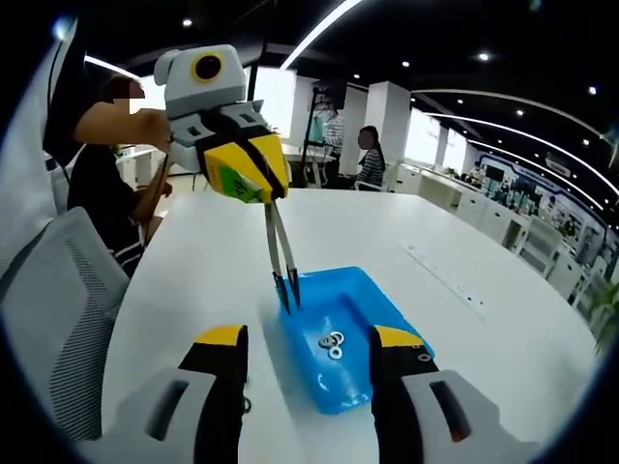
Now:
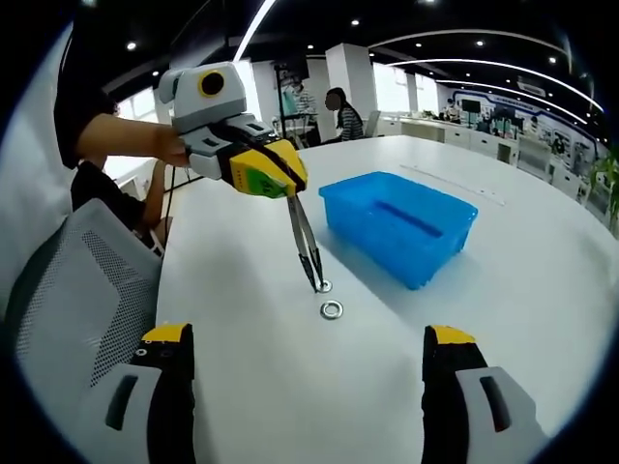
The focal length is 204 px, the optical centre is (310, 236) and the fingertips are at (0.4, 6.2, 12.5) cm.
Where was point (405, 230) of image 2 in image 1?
[357, 341]
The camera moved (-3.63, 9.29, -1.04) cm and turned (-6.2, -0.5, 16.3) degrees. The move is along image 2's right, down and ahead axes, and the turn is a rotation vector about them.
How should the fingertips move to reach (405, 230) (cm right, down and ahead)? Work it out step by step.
In image 1: (357, 341)
Lens distortion: too large to triangulate
Estimated depth ≈ 24.3 cm
Right of the camera ≈ 12.2 cm
Down from the camera ≈ -0.8 cm
From the fingertips = (right, down, depth) - fingertips = (12.2, -0.8, 24.3) - (0.4, 6.2, 12.5) = (11.8, -7.0, 11.8) cm
Between the fingers? no
